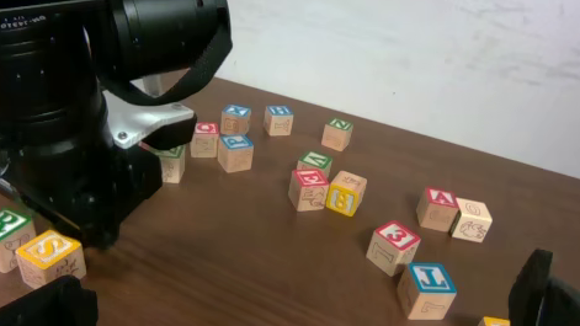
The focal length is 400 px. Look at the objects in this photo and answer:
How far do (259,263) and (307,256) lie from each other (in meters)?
0.044

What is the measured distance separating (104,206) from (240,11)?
472mm

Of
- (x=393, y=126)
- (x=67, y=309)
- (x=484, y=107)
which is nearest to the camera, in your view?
(x=67, y=309)

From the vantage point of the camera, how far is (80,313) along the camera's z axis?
0.286ft

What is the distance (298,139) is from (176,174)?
188 millimetres

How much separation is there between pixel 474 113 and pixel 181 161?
0.417 metres

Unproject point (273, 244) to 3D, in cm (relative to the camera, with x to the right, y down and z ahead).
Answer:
(-1.4, 7.3, 35.9)

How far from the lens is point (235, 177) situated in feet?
1.439

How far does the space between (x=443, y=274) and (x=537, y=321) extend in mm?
242

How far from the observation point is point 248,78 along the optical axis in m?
0.669

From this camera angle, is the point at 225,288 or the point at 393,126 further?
the point at 393,126

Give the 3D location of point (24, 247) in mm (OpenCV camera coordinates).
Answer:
(-186, 59, 275)

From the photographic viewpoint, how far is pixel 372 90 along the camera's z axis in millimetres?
610

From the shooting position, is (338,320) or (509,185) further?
(509,185)

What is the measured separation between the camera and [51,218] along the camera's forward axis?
237 mm

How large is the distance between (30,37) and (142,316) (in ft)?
0.642

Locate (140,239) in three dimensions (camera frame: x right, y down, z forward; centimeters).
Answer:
(-12.7, 6.5, 33.9)

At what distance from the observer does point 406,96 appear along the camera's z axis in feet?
1.957

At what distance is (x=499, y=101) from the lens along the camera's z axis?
55.8 centimetres

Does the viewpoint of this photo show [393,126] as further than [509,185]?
Yes

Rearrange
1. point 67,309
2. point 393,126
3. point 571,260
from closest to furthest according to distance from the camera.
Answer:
point 67,309 → point 571,260 → point 393,126

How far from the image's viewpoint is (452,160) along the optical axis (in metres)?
0.553

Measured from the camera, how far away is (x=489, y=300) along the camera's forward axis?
340mm
